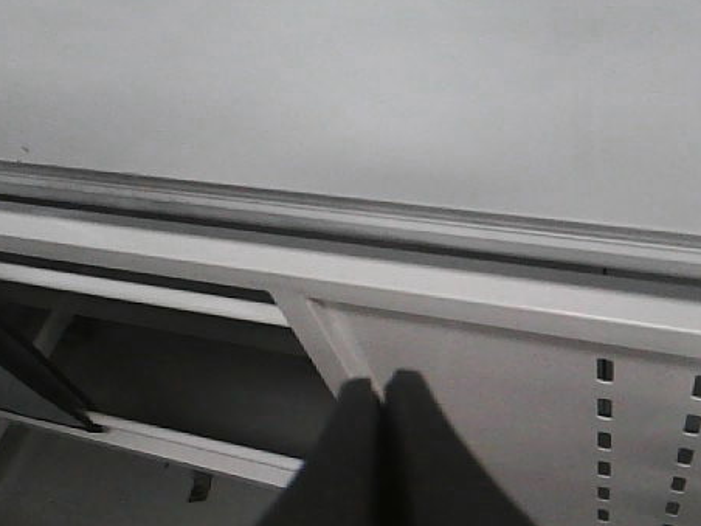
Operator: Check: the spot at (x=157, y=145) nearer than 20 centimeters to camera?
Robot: no
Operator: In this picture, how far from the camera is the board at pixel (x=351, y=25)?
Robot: Around 20.9 centimeters.
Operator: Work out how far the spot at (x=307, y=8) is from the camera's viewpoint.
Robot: I'd say 20.9 centimeters.
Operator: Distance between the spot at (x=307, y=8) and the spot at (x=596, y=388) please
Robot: I get 23.0 centimeters.
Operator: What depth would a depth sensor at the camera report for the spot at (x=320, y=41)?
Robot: Roughly 21.8 centimeters.
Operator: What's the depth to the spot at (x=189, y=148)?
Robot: 28.3 centimeters from the camera.
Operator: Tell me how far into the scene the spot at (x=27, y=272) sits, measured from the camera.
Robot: Its depth is about 45.6 centimeters.
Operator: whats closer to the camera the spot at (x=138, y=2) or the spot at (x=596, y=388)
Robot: It's the spot at (x=138, y=2).
